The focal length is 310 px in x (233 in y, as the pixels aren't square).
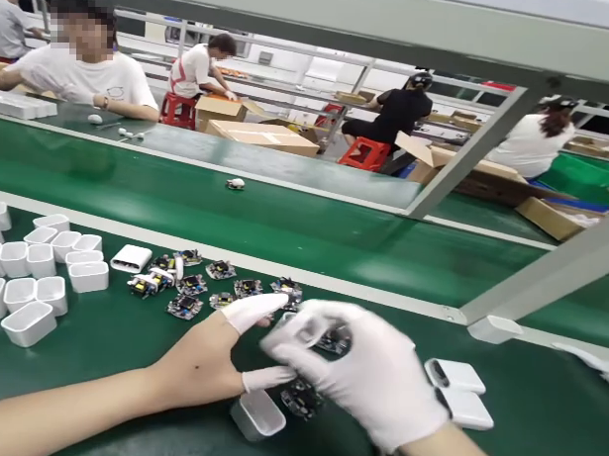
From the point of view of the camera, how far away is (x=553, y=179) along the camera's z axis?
398.0 cm

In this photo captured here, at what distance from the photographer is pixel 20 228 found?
1.368 ft

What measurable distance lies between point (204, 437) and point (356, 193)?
0.857 meters

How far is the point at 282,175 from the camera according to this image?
3.044 feet

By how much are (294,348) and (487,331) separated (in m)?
0.400

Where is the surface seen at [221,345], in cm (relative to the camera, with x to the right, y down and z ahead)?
(-6.8, 12.7, 24.5)

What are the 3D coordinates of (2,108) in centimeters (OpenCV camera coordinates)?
(-86.4, -46.4, 74.1)

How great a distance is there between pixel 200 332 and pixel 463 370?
13.23 inches

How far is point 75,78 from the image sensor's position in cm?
101.6

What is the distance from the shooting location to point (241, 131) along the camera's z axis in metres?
1.610

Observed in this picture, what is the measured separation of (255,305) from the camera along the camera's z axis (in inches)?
10.91

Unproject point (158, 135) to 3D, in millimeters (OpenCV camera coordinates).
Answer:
(-490, -414, 983)

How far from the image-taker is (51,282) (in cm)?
29.8

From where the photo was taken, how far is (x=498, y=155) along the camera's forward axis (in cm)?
347.3

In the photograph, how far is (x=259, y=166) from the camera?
3.070ft
